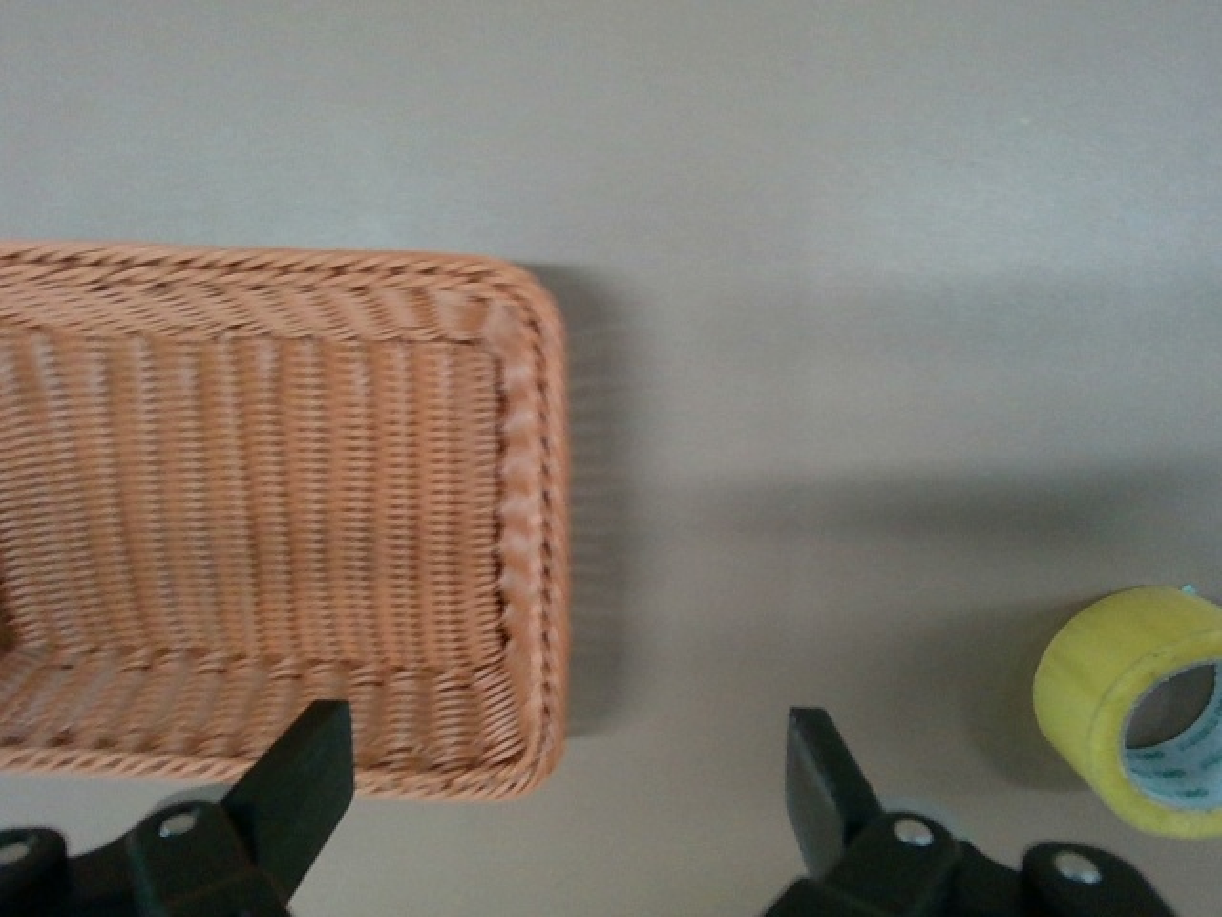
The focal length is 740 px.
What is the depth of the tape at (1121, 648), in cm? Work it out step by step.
Physical size ≈ 10.8 cm
Edges: (1127, 591), (1127, 820)
Size in the image = 820 − 591 = 229 px
Depth = focal length × physical size / size in the image = 740 × 10.8 / 229 = 34.9 cm
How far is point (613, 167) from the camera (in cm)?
33.6
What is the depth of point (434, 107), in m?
0.333
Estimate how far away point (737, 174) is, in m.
0.335
